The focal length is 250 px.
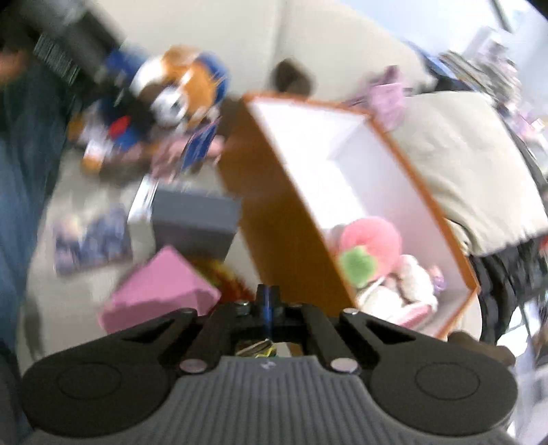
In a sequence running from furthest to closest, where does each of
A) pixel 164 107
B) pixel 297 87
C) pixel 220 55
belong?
pixel 297 87
pixel 220 55
pixel 164 107

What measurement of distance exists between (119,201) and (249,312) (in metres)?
0.26

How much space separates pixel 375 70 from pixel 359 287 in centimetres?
60.3

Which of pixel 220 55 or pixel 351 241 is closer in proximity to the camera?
pixel 351 241

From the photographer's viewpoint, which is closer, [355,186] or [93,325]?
[93,325]

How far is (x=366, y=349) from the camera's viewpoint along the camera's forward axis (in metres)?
0.06

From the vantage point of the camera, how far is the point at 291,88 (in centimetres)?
44.6

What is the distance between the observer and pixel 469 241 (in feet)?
1.41

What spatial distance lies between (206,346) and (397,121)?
1.994 feet

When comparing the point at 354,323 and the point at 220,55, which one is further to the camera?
the point at 220,55

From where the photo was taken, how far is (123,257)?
233mm

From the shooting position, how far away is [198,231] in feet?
0.74

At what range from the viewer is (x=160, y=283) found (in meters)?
0.23

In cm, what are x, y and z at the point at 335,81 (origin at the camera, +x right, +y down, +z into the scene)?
(16.0, -35.7, 53.0)

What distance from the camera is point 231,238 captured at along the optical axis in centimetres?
24.0

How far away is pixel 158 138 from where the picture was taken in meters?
0.18

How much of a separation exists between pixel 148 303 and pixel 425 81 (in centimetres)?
97.7

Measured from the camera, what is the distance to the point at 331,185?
1.383ft

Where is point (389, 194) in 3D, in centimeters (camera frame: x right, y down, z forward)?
(18.7, -5.5, 36.6)

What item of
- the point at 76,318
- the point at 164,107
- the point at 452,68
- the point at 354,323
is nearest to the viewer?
the point at 354,323

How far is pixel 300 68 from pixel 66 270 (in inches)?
21.30

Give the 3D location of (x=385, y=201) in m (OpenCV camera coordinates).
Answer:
(0.182, -0.045, 0.372)
